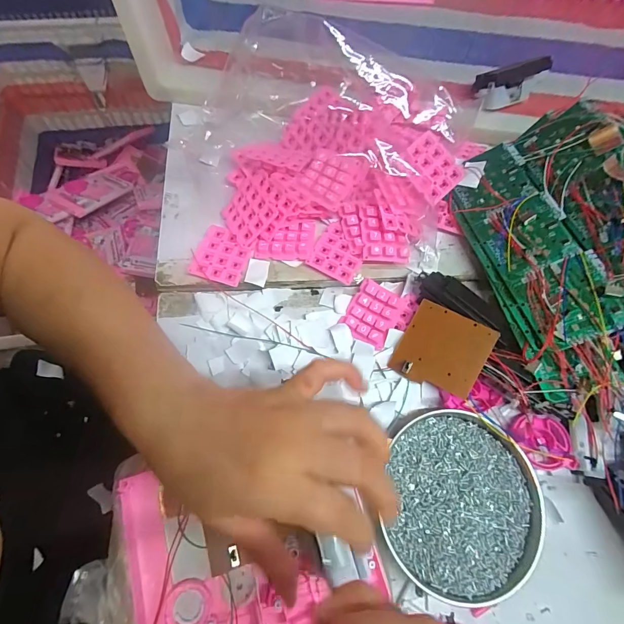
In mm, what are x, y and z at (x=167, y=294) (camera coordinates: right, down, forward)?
(-144, -18, 360)

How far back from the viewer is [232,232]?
0.370 meters

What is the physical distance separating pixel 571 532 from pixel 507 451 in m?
0.086

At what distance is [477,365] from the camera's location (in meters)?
0.320

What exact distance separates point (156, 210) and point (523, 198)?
2.787ft

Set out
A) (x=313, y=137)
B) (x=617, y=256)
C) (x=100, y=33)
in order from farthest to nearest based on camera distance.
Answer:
1. (x=100, y=33)
2. (x=313, y=137)
3. (x=617, y=256)

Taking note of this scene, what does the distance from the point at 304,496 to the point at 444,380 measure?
7.74 inches

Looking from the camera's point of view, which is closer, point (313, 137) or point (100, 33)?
point (313, 137)

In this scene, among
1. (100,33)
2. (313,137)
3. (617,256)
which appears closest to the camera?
(617,256)

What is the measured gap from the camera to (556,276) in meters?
0.327

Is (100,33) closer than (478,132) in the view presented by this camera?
No

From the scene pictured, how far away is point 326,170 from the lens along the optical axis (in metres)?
0.371

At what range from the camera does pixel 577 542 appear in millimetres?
309

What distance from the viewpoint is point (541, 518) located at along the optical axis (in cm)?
29.4

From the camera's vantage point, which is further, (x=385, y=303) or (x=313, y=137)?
(x=313, y=137)

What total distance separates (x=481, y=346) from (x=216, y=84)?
415 mm

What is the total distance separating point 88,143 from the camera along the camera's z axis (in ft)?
3.757

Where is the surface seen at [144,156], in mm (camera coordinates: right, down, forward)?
(-508, -470, 1091)

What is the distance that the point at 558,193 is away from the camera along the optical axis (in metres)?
0.346

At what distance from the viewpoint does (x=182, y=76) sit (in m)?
0.435

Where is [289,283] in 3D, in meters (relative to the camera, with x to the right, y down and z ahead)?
(-0.023, -0.029, 0.366)

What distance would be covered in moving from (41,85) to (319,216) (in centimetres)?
107.9

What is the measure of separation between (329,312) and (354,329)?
0.030m
